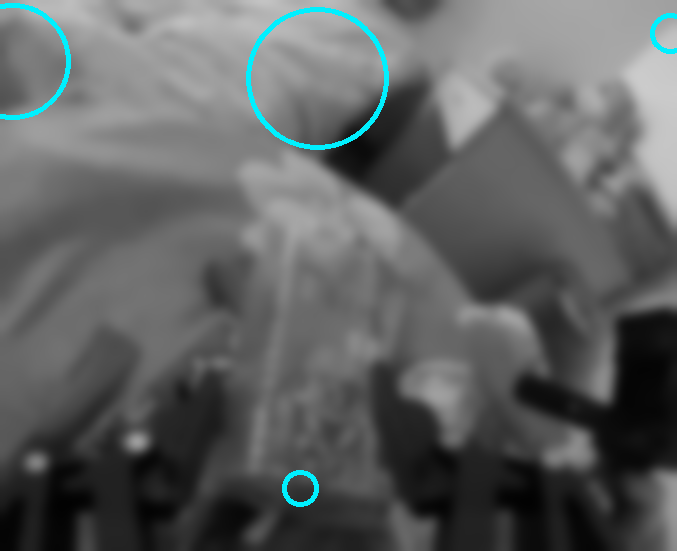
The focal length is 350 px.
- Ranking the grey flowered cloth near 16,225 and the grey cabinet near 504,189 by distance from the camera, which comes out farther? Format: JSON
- {"answer": "grey cabinet"}
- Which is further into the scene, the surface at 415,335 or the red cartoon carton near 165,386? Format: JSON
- {"answer": "surface at 415,335"}
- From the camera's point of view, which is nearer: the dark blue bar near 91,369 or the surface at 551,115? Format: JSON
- {"answer": "dark blue bar near 91,369"}
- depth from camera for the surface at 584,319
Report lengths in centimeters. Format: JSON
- {"answer_cm": 65.2}
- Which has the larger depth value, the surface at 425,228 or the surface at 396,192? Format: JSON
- {"answer": "surface at 396,192"}
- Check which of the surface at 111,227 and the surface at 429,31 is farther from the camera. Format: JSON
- {"answer": "surface at 429,31"}
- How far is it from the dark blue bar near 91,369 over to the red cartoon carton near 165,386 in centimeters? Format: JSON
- {"answer_cm": 4.4}
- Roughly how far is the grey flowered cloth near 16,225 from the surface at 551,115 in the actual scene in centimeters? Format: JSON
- {"answer_cm": 108.0}
